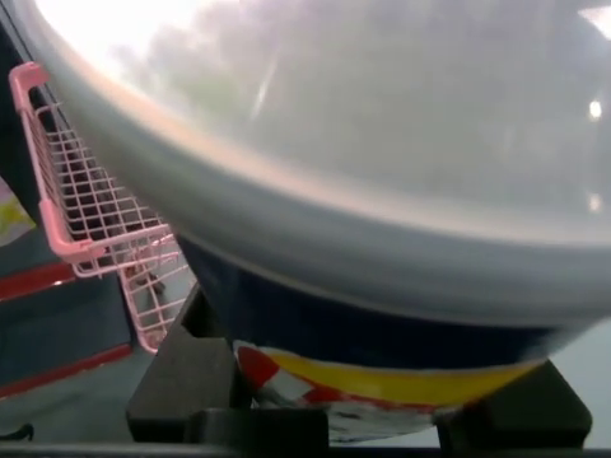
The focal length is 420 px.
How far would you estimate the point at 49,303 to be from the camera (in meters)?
0.993

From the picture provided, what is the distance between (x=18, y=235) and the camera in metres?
0.661

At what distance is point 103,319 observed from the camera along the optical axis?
100.1 cm

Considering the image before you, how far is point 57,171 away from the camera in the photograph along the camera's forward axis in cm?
58.6

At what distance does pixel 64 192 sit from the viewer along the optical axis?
0.573m

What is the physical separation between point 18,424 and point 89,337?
10.34 inches

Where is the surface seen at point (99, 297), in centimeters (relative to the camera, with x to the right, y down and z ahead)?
(-50.9, 16.8, 101.9)

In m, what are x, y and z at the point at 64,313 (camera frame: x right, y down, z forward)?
(-0.582, 0.204, 0.991)

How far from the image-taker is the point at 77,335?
97.8 centimetres

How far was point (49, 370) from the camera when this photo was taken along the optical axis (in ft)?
3.094

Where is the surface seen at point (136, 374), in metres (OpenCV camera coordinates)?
(-0.429, 0.370, 1.048)

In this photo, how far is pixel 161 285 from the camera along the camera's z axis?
111.7 centimetres

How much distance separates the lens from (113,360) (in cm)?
102.7
